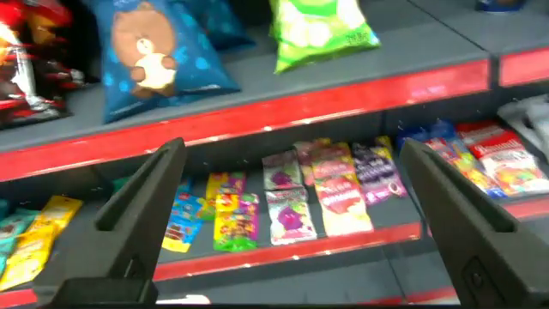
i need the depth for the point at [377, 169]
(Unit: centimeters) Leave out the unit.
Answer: 78.4
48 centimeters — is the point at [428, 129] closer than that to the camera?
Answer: No.
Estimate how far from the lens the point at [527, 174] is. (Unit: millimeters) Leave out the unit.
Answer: 704
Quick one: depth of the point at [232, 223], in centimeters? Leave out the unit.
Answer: 74.7
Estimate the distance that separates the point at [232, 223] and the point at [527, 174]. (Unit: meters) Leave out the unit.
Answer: 0.755
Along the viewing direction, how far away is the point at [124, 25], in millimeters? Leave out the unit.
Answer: 375
